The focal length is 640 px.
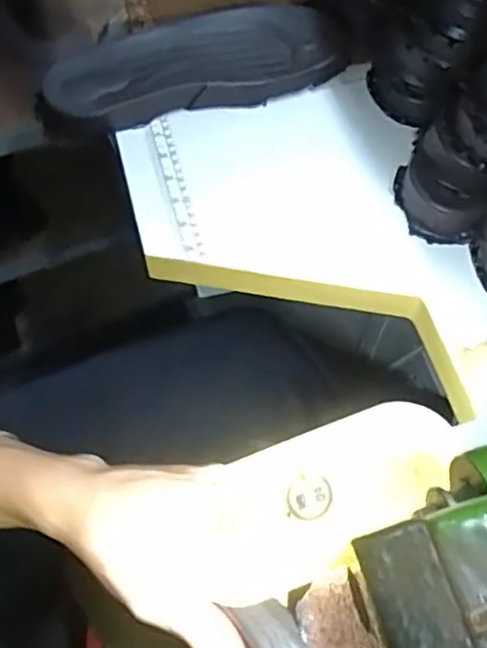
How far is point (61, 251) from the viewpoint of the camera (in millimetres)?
923

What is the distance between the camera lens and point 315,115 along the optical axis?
608 millimetres

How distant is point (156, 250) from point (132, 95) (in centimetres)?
16.0

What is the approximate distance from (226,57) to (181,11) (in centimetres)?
8.6

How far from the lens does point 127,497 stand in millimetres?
324

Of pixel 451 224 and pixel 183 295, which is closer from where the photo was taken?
pixel 451 224

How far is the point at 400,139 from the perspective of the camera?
0.591 meters

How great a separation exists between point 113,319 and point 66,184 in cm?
24.8

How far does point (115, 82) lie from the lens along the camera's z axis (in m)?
0.581

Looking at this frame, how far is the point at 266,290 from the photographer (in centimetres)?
53.6

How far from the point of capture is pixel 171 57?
59.3 cm

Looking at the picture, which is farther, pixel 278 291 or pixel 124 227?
pixel 124 227

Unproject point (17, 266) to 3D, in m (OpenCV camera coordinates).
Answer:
(-0.320, -0.083, 0.929)

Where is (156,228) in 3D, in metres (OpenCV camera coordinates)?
(-0.073, -0.081, 0.540)

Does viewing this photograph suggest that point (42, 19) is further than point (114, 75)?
Yes

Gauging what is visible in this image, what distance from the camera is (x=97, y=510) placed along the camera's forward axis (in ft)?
1.066

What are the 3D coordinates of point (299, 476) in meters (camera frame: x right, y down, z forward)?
(0.015, 0.040, 0.171)

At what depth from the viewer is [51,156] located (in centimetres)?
85.9

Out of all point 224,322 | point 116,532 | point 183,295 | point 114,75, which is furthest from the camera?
point 183,295

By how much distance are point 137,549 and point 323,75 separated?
1.531ft

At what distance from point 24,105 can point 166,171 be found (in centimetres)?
32.4

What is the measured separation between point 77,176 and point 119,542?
0.652 m

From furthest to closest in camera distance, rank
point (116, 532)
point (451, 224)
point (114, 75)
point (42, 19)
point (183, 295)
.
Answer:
point (183, 295) > point (42, 19) > point (114, 75) > point (451, 224) > point (116, 532)
